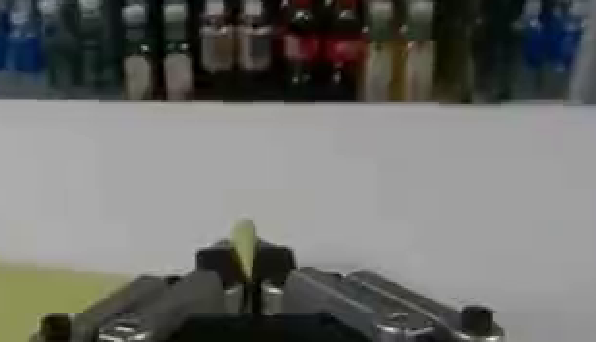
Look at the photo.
For this image, determine the depth of the spot at pixel column 86, row 281.
A. 25.8 cm B. 88.2 cm C. 47.7 cm D. 163.3 cm
A
How much distance separates the camera from the spot at pixel column 442, row 290?
A. 26.3 cm B. 15.0 cm C. 8.5 cm D. 46.4 cm
A
Guess how far the spot at pixel column 591, row 257 is from the lens.
A. 13.6 cm B. 28.1 cm
B
Estimate the distance from the camera to the spot at pixel column 583, row 286.
A. 18.6 cm B. 26.7 cm
B
Please tell me the depth of the spot at pixel column 93, row 286 as seen from the camera.
A. 179.0 cm B. 48.6 cm C. 25.3 cm D. 93.2 cm
C
